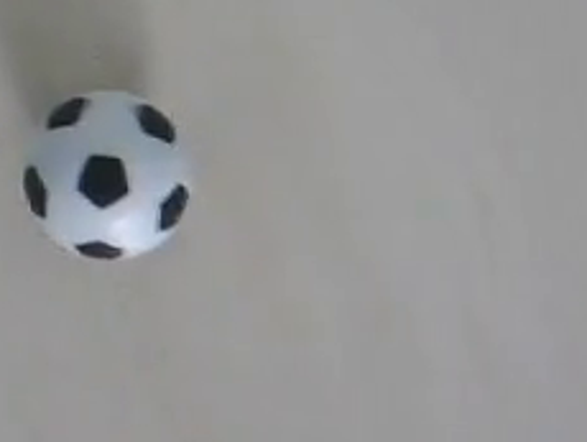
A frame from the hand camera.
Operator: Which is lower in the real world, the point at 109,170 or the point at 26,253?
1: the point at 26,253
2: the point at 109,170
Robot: 1
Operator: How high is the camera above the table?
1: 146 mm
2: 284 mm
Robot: 2
